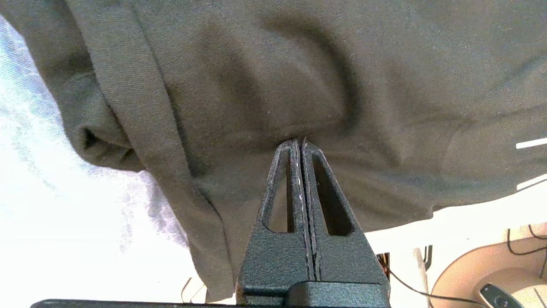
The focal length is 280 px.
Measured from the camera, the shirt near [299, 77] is 10.8 centimetres away.
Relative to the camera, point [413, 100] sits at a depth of 12.7 centimetres.
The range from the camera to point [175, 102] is 10.0 centimetres.
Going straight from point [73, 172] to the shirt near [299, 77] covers 9.7 centimetres.
